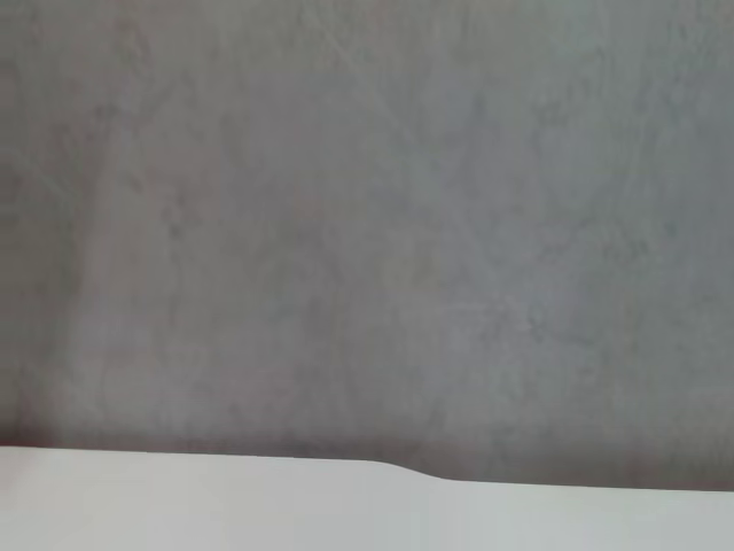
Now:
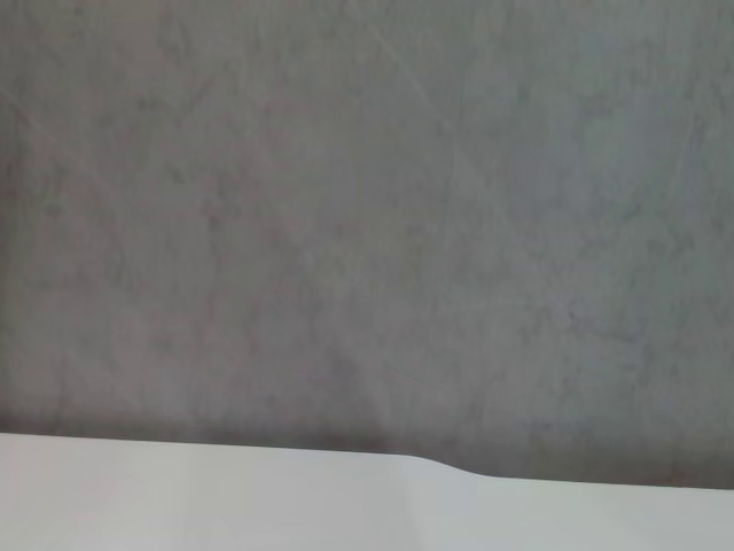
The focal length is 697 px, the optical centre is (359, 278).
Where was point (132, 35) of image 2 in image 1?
[89, 43]
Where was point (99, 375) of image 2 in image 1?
[56, 387]
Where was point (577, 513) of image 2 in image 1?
[537, 516]
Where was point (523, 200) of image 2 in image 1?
[481, 208]
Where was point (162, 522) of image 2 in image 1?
[120, 535]
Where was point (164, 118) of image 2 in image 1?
[122, 127]
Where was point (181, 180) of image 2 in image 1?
[140, 189]
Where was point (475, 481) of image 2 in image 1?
[437, 486]
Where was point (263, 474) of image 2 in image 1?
[224, 484]
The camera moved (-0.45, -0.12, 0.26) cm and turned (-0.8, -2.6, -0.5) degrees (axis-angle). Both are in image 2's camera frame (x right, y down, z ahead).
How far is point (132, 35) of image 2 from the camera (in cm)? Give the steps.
Match in image 1: (89, 43)
Lens distortion: small
With the camera's turn undone = (89, 43) rotated by (0.8, 2.6, 0.5) degrees = (126, 34)
Parallax in x = 126 − 132 = -6 px, too small to triangulate
Depth by eye ≈ 40.4 cm
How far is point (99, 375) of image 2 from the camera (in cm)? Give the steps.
Match in image 1: (56, 387)
Lens distortion: small
With the camera's turn undone = (56, 387) rotated by (0.8, 2.6, 0.5) degrees = (93, 373)
Parallax in x = 93 − 99 = -6 px, too small to triangulate
Depth by eye ≈ 45.4 cm
